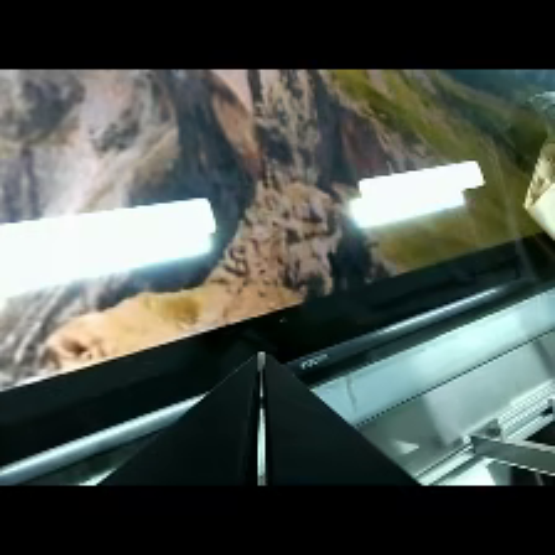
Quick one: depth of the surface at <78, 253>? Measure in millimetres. Approx. 395 millimetres.
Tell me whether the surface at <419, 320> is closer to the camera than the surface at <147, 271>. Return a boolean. False
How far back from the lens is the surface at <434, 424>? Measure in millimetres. Approx. 517 millimetres.
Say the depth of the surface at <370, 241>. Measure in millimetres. Approx. 538 millimetres.
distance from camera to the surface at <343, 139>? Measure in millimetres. Approx. 551 millimetres.
